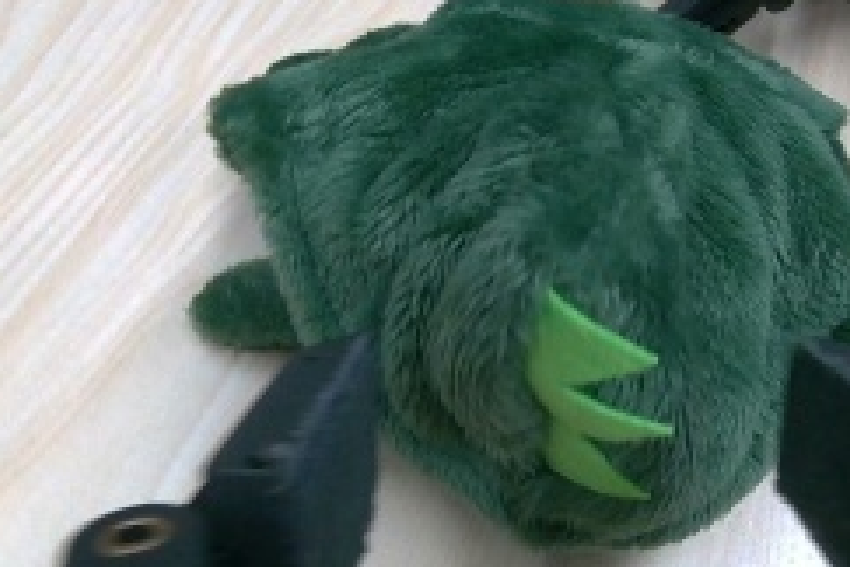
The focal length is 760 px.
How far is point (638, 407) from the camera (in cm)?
13.2
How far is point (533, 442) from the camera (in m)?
0.142
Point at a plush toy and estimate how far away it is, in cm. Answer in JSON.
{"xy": [561, 222], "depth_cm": 13.0}
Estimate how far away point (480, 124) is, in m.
0.143
